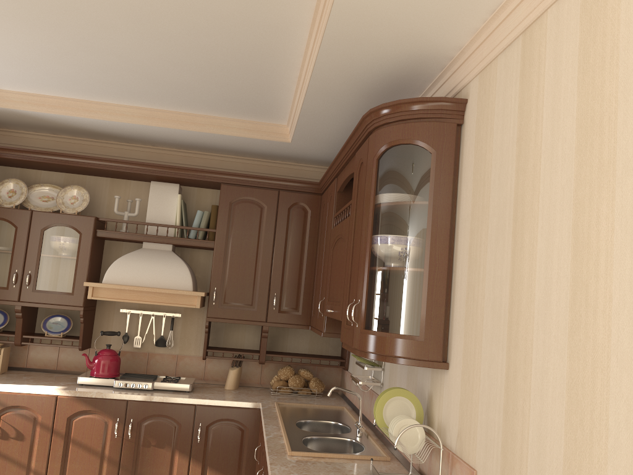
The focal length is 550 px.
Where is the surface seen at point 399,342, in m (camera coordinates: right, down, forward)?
(0.31, 0.39, 2.05)

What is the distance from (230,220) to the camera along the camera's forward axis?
3.77 metres

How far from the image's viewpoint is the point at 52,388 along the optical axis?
3.28 m

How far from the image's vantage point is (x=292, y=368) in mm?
3821

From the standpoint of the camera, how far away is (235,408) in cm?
336

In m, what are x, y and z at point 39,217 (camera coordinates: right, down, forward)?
(-1.82, -0.13, 3.61)

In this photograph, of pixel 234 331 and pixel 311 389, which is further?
pixel 234 331

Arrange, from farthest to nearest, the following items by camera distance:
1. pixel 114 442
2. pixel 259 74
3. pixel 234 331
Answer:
pixel 234 331 → pixel 114 442 → pixel 259 74

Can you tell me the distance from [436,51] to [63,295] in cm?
279

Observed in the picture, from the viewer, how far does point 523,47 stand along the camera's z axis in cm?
168

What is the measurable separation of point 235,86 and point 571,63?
1.94m

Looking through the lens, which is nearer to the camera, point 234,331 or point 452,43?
point 452,43

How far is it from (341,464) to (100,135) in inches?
109

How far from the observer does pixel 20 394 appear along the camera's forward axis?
3.21 metres

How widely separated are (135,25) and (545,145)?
178 cm

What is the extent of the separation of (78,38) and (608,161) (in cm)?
232

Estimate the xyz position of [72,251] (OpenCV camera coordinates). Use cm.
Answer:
(-161, 9, 362)

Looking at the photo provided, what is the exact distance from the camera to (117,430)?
324 cm

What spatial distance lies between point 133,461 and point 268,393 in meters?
0.94

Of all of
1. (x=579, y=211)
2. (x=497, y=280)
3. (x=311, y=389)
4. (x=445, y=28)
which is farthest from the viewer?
(x=311, y=389)

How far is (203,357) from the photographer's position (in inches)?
147

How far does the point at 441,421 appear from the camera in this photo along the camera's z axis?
203 cm

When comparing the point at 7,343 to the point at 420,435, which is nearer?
the point at 420,435
